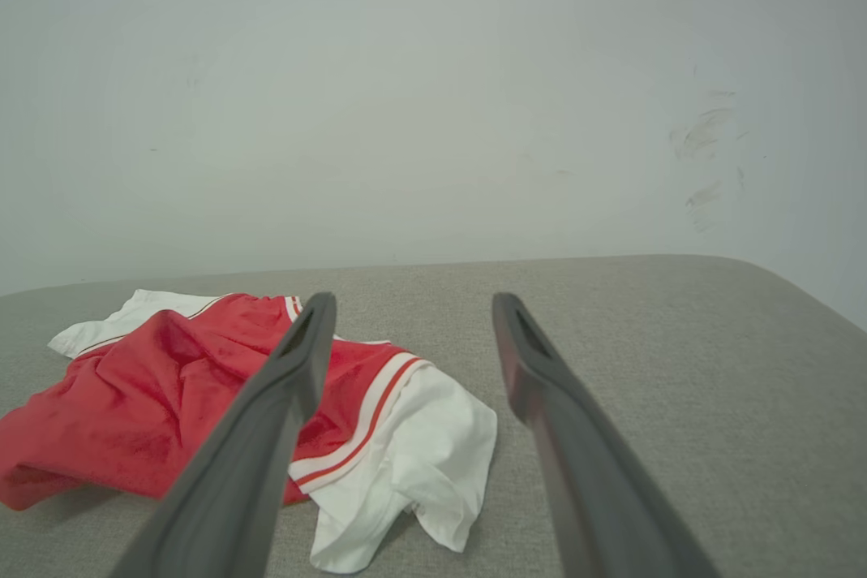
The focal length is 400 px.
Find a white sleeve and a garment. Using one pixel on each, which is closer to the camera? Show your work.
White sleeve: at (421, 473), depth ~ 18.3 cm
Garment: at (110, 430), depth ~ 22.3 cm
Comparison: 18.3 < 22.3
Closer: white sleeve
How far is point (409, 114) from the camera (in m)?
0.57
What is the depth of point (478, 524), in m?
0.20
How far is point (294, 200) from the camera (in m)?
0.65
